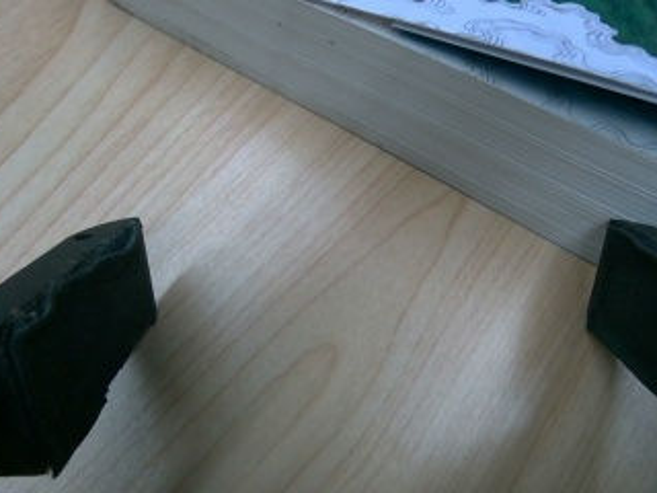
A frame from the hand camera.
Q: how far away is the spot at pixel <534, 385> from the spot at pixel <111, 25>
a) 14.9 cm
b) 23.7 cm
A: a
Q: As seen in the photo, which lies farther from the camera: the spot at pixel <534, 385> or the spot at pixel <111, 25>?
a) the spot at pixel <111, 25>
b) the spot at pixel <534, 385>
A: a
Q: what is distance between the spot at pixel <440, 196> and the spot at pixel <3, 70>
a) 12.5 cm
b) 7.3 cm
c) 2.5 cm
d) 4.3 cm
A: a
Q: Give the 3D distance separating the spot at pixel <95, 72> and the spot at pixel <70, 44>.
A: 1.4 cm
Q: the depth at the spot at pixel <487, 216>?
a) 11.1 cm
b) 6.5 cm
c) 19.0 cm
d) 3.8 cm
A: a
